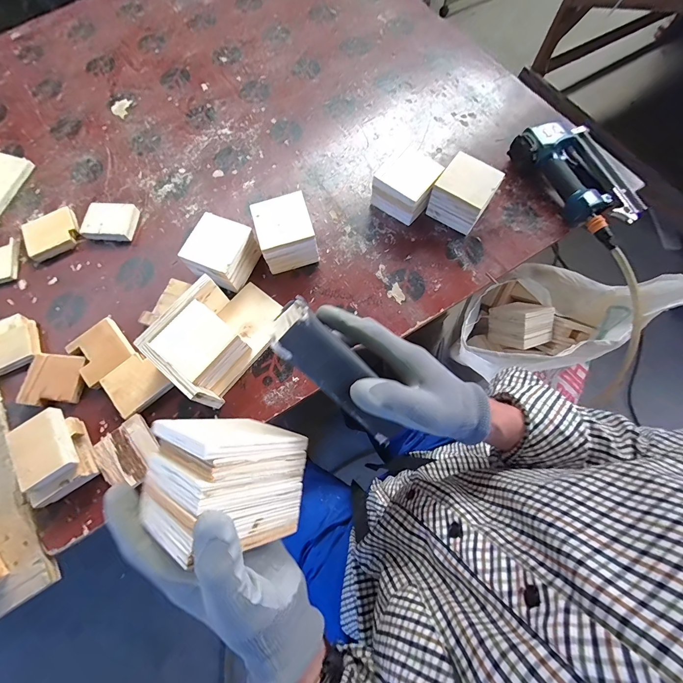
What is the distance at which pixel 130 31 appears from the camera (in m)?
0.79

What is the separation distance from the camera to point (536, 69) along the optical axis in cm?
136.7

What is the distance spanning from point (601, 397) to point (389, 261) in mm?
1095

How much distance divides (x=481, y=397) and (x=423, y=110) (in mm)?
666

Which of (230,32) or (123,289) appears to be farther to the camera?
(230,32)

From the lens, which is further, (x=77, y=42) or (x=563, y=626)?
(x=77, y=42)

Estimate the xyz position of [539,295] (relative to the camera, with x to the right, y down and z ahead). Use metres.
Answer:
(0.426, -0.098, 0.722)

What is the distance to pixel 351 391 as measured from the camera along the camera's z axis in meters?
0.26

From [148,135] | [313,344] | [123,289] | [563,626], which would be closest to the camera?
[563,626]

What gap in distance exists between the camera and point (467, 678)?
0.631ft

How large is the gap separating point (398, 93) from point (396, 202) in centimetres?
31.6

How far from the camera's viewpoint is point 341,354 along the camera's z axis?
0.26 meters

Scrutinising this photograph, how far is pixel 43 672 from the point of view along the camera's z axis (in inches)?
36.80

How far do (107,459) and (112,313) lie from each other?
0.807 ft

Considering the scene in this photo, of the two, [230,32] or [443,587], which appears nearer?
[443,587]

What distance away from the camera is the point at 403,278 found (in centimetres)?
59.7

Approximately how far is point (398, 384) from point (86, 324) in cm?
58.5

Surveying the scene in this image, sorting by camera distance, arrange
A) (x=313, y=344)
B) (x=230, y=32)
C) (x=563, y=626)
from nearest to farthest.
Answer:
1. (x=563, y=626)
2. (x=313, y=344)
3. (x=230, y=32)

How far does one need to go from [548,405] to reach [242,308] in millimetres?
453

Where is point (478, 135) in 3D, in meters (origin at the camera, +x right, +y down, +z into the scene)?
(0.279, -0.419, 0.684)

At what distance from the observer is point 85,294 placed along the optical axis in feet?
1.97

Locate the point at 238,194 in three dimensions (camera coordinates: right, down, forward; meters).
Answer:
(-0.202, -0.287, 0.658)

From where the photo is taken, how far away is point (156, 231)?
2.086 feet
